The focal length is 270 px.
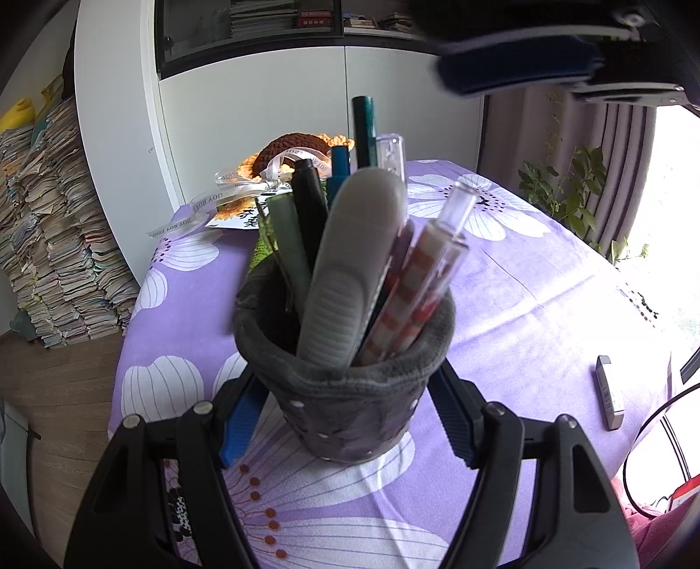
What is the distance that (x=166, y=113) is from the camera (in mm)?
475

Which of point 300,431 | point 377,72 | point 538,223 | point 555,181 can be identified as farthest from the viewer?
point 377,72

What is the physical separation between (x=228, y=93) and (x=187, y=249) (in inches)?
20.59

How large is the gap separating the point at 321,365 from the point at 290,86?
76.0 cm

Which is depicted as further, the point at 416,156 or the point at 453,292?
the point at 416,156

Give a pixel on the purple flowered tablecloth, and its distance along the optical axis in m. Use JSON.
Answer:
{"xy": [525, 306], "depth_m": 0.203}

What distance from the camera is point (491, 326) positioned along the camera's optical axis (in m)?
0.190

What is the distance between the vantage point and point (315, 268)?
6.3 centimetres

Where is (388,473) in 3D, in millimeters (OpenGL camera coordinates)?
(20, -101, -117)

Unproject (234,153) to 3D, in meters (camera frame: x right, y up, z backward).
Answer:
(-0.327, 0.368, -0.631)

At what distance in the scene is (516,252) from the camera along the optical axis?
0.874 ft

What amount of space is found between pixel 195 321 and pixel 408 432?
18.8 centimetres

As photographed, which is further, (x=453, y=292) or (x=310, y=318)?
(x=453, y=292)

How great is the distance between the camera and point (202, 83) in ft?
1.525

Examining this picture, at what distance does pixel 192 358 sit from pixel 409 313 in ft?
0.589

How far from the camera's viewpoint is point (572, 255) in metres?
0.263

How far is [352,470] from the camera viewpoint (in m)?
0.120

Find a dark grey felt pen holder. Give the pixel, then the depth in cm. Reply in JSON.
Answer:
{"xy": [345, 386], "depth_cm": 5.9}

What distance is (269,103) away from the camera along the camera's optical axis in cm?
57.4
